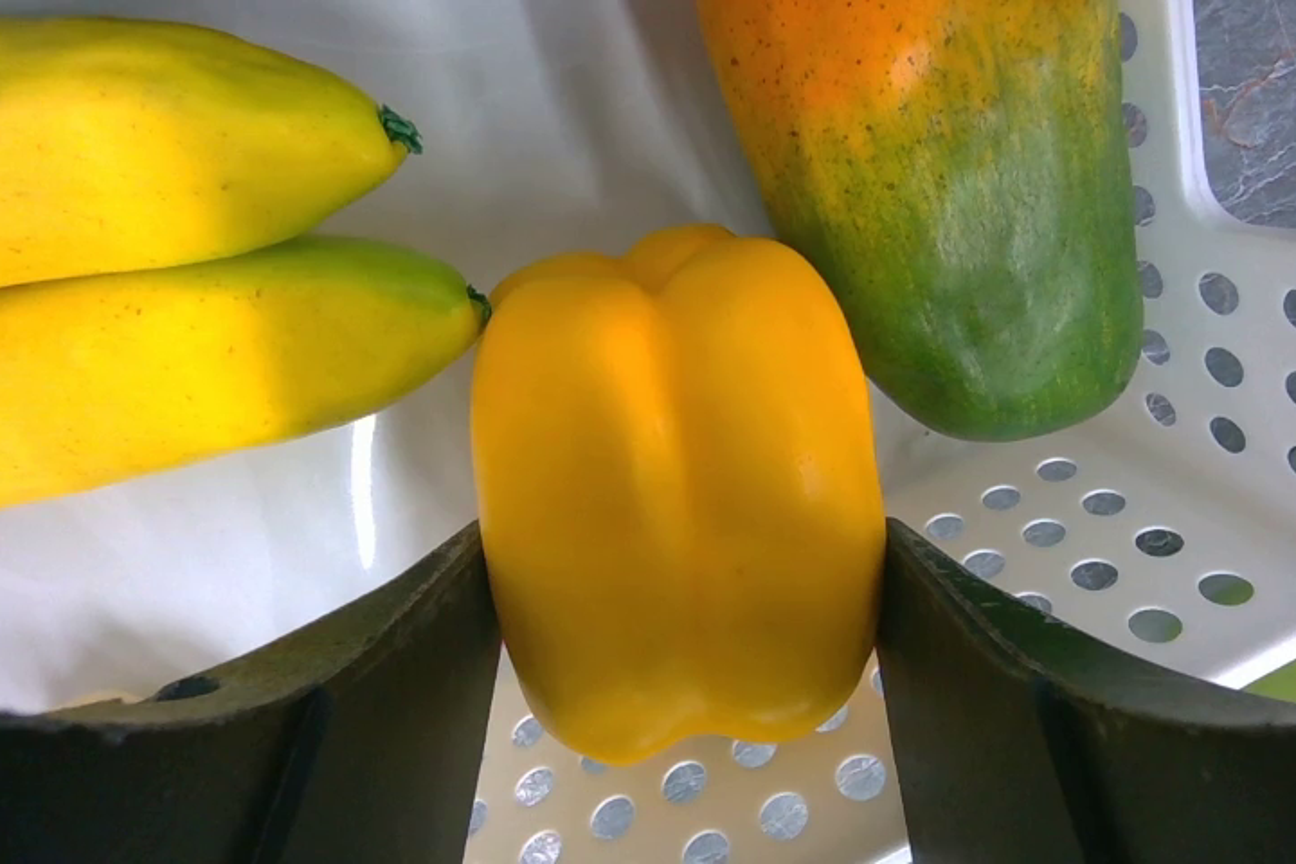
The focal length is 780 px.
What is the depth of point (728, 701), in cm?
11.8
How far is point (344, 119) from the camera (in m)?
0.108
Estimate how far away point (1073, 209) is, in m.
0.123
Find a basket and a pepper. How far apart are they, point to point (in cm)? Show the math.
Basket: pixel (1187, 472), depth ≈ 15.6 cm
Pepper: pixel (674, 468), depth ≈ 11.1 cm
Difference across the image ≈ 10.2 cm
Depth difference = 15.6 − 11.1 = 4.5 cm
Total distance = √(difference across the image² + depth difference²) = √(10.2² + 4.5²) = 11.1 cm
